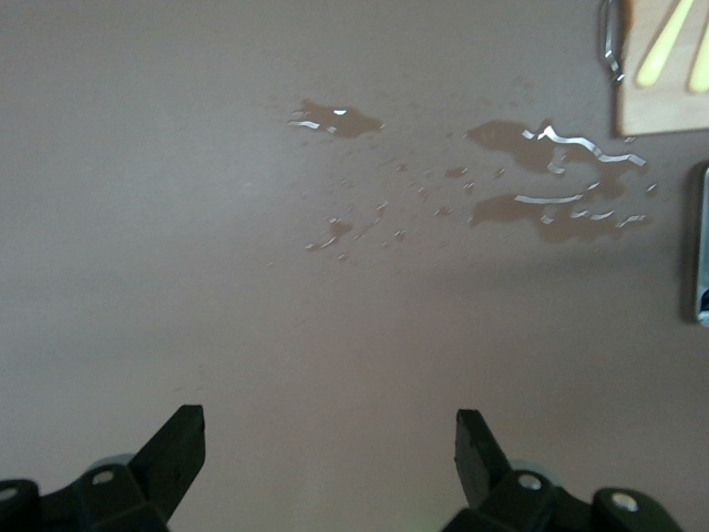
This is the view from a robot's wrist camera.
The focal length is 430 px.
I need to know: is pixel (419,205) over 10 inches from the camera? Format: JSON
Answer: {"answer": true}
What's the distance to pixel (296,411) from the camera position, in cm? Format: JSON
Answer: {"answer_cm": 60.8}
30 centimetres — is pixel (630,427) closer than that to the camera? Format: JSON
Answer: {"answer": false}
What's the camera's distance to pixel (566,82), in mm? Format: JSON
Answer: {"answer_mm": 497}
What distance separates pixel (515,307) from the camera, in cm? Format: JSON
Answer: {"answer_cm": 55.7}
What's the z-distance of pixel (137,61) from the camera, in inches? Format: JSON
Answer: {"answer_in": 20.6}
